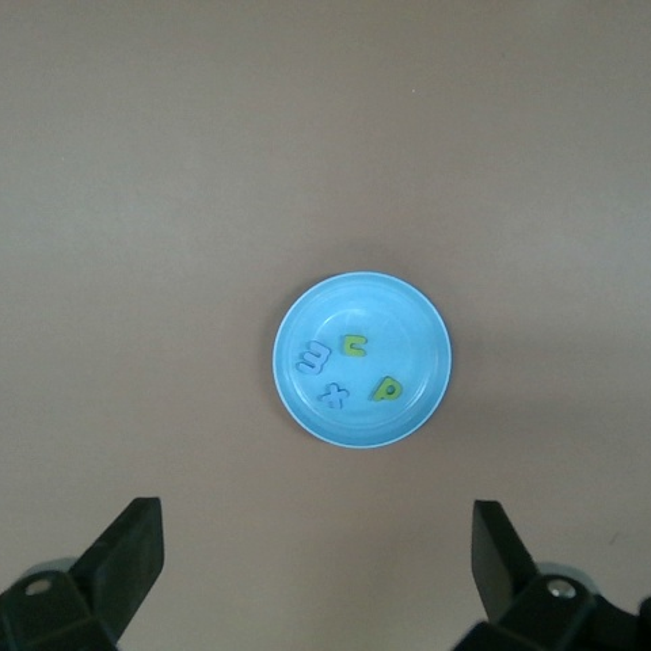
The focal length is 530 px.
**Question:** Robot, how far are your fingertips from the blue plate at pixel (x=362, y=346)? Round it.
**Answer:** 44 centimeters.

